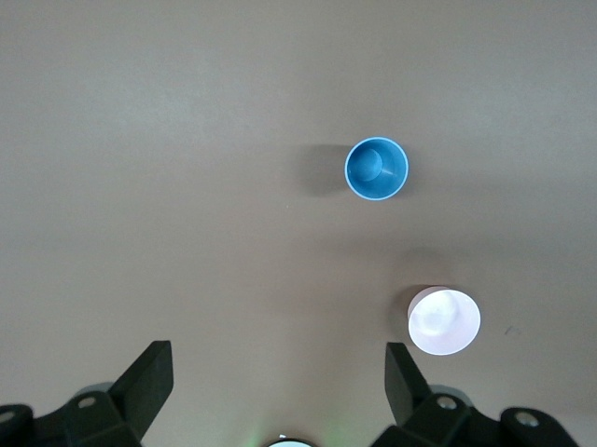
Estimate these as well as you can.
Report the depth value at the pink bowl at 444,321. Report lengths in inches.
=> 24.8
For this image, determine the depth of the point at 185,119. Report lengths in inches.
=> 22.2
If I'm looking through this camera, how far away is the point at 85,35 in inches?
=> 21.2
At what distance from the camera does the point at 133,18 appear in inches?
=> 21.0
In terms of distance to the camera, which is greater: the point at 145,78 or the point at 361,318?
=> point at 361,318
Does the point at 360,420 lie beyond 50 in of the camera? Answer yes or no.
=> no
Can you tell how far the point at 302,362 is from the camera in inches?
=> 26.0
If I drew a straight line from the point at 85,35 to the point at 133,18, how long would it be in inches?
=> 3.1
